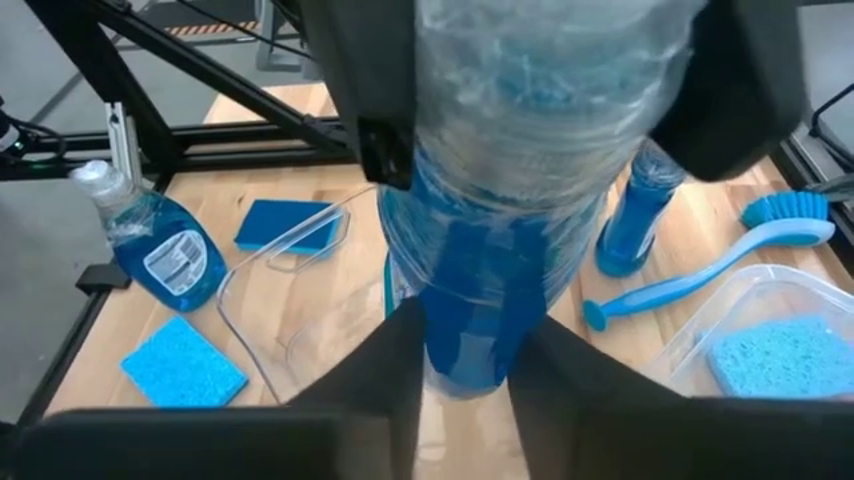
[INFO] the blue brush located at (793, 232) left/right from fingers: 32.9 cm right
[INFO] the blue sponge located at (184, 375) lateral position vs fingertips: 21.8 cm left
[INFO] the blue sponge located at (184, 375) height off gripper centerline, wrist view: 18.3 cm down
[INFO] fingers to the blue sponge located at (184, 375) forward along the gripper's axis: 21.5 cm
